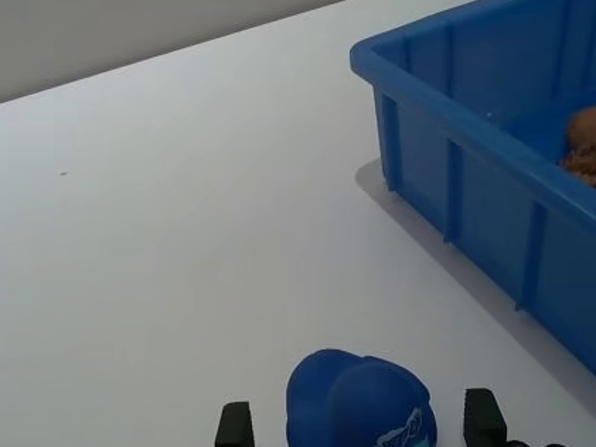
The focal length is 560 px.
Of the small blue toy located at (361, 432) and point (489, 277), the more remote from the camera is point (489, 277).
The depth of point (239, 276) is 24.9 cm.
The camera's distance to point (230, 173) comes out to 31.1 cm.
Of point (293, 184) and point (281, 77), the camera is closer to point (293, 184).
From the viewpoint of this photo, point (60, 159) is 34.8 cm away.
